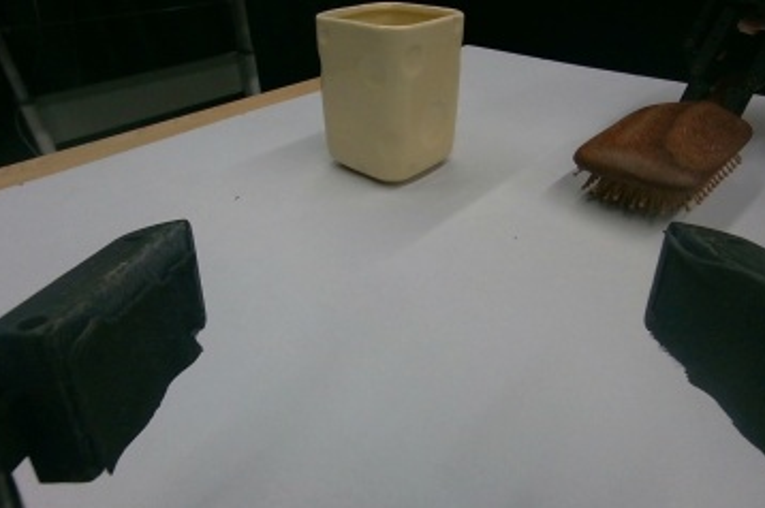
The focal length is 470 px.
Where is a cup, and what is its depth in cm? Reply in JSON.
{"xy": [389, 88], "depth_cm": 29.8}
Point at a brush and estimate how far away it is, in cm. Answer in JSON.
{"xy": [669, 150], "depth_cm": 30.4}
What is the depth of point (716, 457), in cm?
17.5
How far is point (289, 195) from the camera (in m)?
0.34
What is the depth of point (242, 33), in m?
1.65
